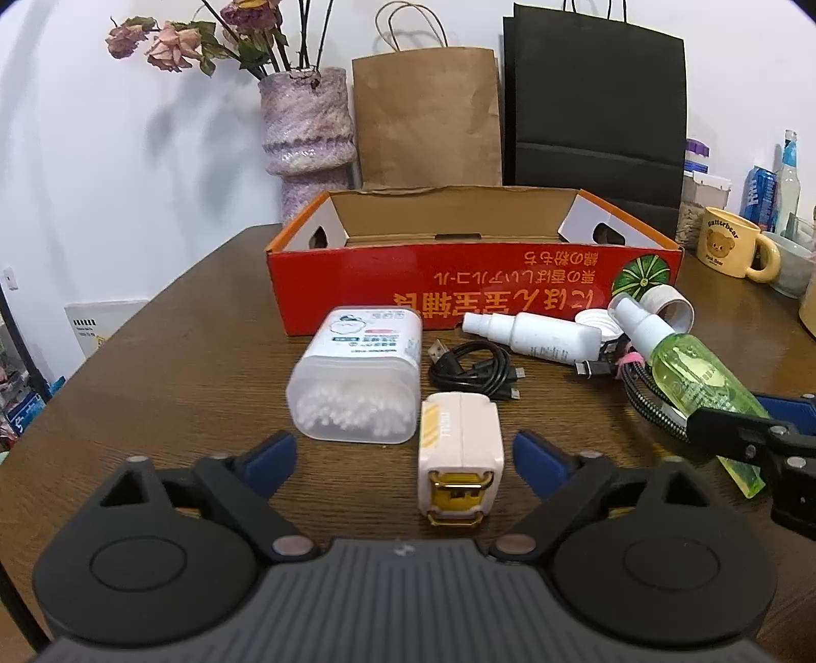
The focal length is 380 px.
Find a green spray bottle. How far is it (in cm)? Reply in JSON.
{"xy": [689, 374], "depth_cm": 13.6}
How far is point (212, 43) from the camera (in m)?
0.338
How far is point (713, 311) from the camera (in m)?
0.301
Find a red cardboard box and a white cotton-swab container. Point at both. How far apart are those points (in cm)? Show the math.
Red cardboard box: pixel (449, 252), depth ≈ 24.9 cm
White cotton-swab container: pixel (352, 387), depth ≈ 18.3 cm
Difference across the image ≈ 9.9 cm
Depth difference = 24.9 - 18.3 = 6.6 cm
Straight-line distance = √(difference across the image² + depth difference²) = √(9.9² + 6.6²) = 11.9 cm
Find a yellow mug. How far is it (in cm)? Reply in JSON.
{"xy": [723, 226], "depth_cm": 36.3}
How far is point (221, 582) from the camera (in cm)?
4.5
